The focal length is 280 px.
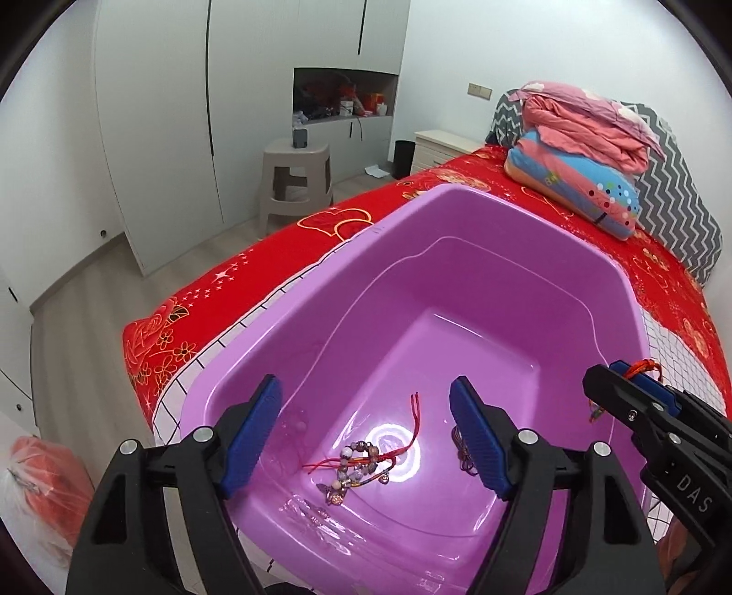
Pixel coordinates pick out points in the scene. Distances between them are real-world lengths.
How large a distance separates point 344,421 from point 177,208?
1330 mm

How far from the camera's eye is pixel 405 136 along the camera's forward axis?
1.992m

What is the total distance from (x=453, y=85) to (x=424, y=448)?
7.220ft

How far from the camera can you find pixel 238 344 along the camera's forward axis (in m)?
0.126

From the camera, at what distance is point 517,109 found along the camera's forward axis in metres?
1.196

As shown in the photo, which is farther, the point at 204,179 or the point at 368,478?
the point at 204,179

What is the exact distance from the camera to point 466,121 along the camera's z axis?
1.626 m

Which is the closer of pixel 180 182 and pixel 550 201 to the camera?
pixel 550 201

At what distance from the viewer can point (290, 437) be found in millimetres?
192

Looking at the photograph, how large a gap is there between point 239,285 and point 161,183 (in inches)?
41.02

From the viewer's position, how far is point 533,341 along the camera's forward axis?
0.335m

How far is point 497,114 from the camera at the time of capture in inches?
51.73

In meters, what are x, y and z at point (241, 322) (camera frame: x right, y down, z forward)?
(-0.169, 0.023, 0.353)

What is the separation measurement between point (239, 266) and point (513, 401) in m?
0.459

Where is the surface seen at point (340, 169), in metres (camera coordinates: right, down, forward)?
(-0.192, -0.982, 1.850)

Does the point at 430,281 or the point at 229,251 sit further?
the point at 229,251

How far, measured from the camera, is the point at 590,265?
243mm

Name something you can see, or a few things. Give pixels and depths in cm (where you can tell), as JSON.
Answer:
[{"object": "purple plastic tub", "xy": [458, 284], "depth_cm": 36.3}, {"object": "beaded bracelet", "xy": [362, 462]}]
